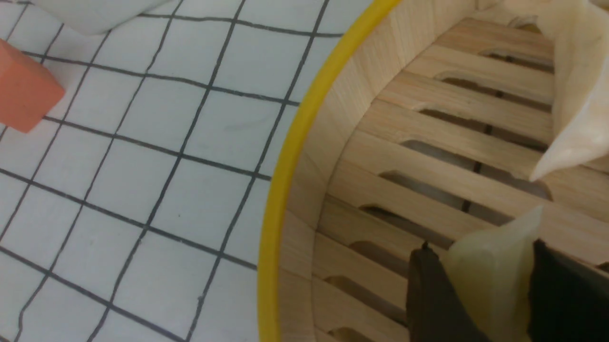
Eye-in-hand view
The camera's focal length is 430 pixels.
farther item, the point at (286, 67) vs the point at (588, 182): The point at (286, 67)
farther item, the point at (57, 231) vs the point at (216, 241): The point at (57, 231)
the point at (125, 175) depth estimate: 250 millimetres
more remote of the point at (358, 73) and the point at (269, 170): The point at (269, 170)
